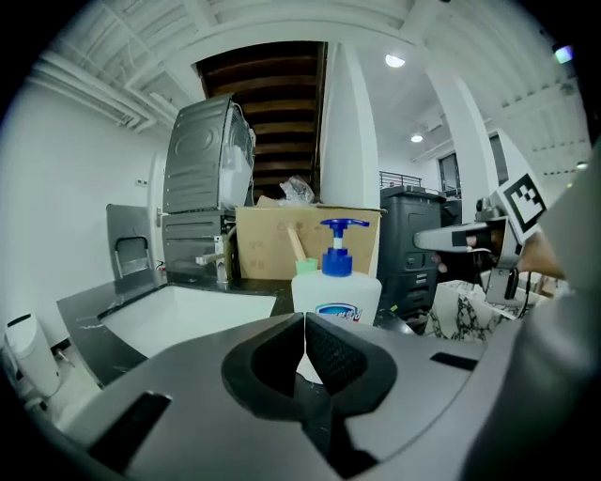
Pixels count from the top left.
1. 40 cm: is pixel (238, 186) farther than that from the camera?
yes
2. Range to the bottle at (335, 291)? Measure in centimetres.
~12.0 cm
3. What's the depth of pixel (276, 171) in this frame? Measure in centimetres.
~206.3 cm
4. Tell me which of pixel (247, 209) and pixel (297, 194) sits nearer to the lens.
pixel (247, 209)
